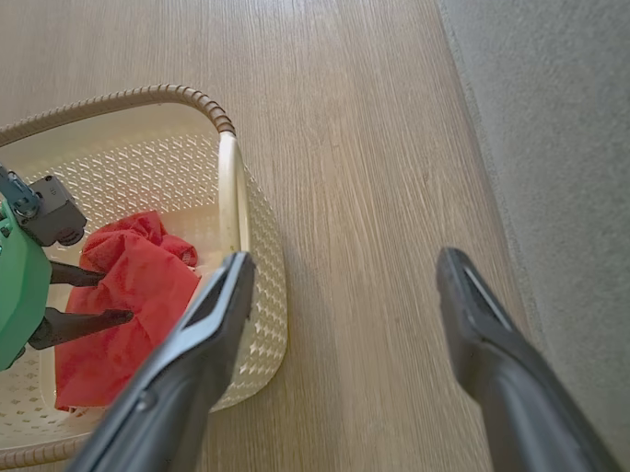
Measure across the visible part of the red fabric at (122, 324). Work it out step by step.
Actual size ≈ 16.5 cm
Edge pixels: (100, 405), (155, 213)
Apparent size = √((155 − 100)² + (405 − 213)²) = 200 px
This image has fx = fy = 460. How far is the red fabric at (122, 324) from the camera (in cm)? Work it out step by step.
Depth = focal length × actual size / apparent size = 460 × 16.5 / 200 = 38.0 cm
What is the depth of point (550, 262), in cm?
18.3
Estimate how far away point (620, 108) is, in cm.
11.5
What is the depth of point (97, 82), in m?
0.572
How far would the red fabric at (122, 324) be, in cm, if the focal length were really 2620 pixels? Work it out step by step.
Depth = focal length × actual size / apparent size = 2620 × 16.5 / 200 = 216.2 cm
